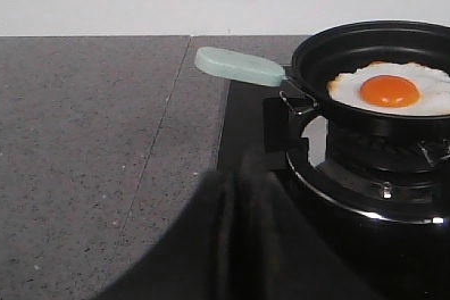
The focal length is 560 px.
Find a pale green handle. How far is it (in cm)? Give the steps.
Location: (236, 66)
Edges: (195, 57), (284, 76)
Span in pixels = √((284 − 195)² + (76 − 57)²) = 91 px
True span ≈ 6.4 cm
Distance from the camera = focal length × true span ÷ span in pixels = 560 × 6.4 ÷ 91 = 39.4 cm
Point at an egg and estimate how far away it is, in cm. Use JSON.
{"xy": [410, 89], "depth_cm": 41.2}
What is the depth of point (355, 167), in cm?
42.7
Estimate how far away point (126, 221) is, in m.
0.412
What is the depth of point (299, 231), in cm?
9.0
